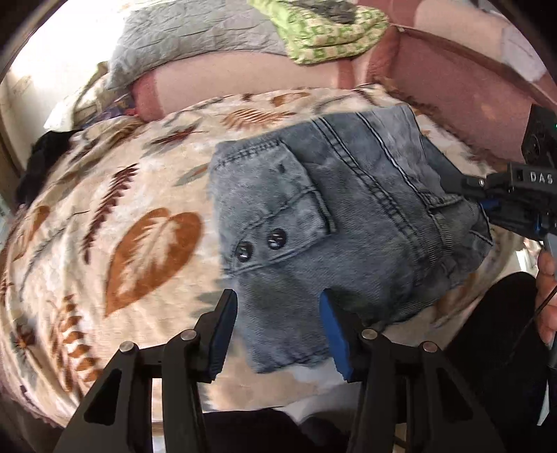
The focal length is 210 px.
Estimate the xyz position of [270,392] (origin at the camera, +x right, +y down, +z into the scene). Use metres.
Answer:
(-0.006, 0.128, 0.145)

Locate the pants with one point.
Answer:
(348,215)

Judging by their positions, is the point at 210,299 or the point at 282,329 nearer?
the point at 282,329

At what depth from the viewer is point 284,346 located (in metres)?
0.124

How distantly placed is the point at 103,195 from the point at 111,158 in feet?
0.520

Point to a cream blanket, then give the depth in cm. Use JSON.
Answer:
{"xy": [103, 215], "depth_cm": 24.2}

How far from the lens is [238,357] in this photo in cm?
15.1

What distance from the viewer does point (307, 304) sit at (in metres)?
0.128

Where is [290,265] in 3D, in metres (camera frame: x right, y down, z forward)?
(0.008, 0.017, 0.137)

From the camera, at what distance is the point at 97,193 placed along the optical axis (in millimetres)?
273

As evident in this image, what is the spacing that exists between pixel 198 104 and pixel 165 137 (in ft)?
0.741

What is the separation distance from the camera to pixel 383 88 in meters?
0.563

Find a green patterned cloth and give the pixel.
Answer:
(327, 31)

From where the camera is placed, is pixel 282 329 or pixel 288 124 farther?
pixel 288 124

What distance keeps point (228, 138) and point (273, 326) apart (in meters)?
0.339

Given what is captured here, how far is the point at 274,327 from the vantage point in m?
0.128

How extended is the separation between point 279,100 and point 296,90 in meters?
0.134

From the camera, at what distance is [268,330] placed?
12.8cm

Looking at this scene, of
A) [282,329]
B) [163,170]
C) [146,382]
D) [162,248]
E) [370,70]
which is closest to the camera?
[146,382]

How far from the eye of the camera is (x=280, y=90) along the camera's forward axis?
0.565 m

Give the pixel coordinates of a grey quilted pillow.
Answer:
[194,38]
